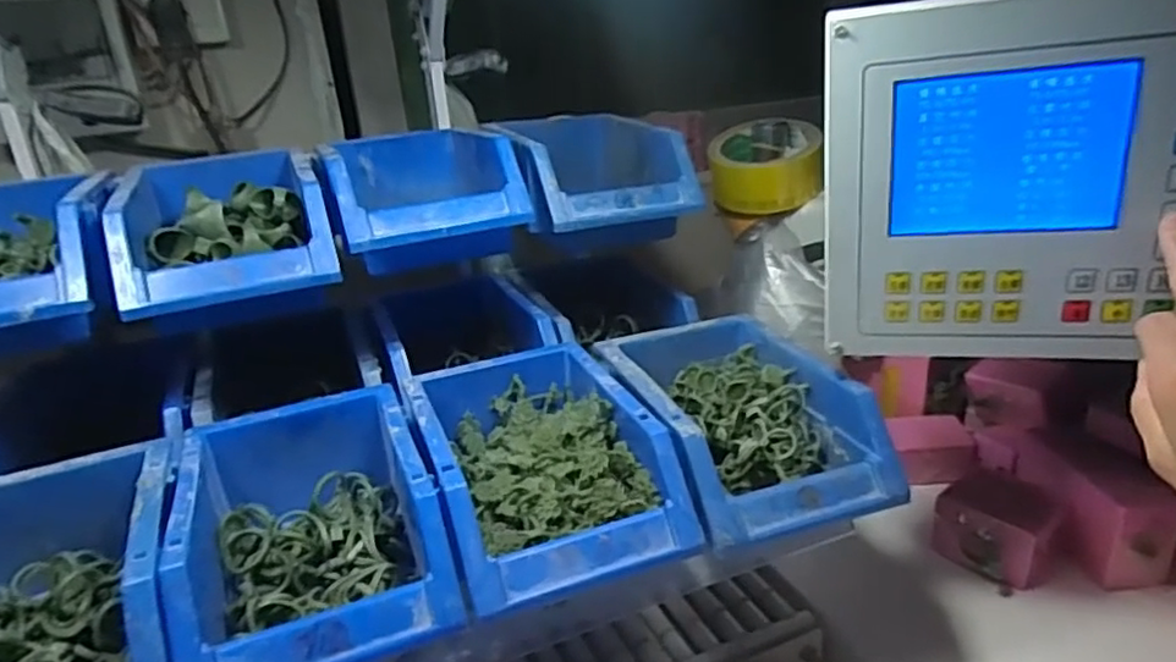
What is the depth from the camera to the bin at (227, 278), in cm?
50.2
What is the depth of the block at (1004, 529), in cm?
54.8
